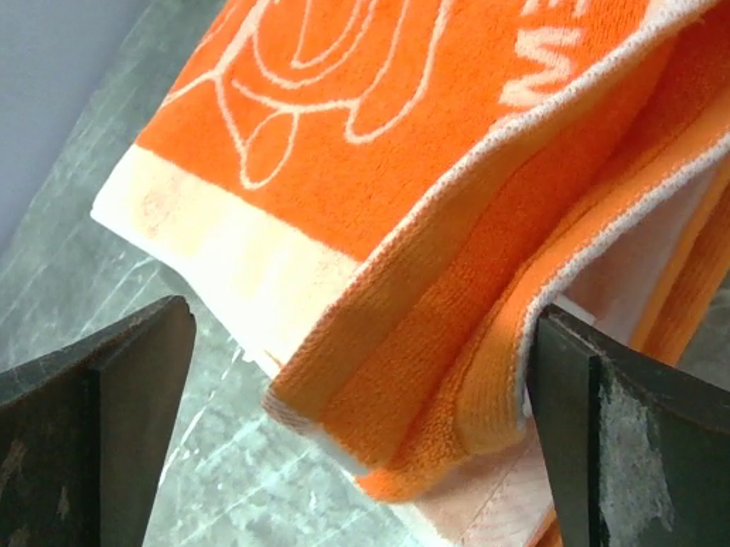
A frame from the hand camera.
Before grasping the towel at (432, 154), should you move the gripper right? yes
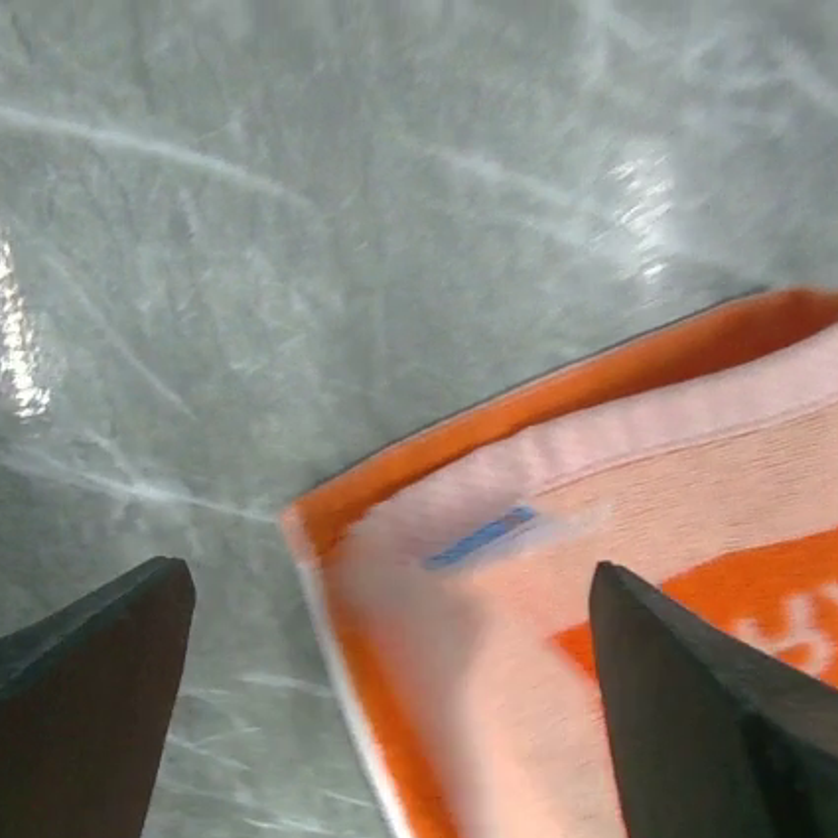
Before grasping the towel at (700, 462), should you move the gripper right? yes
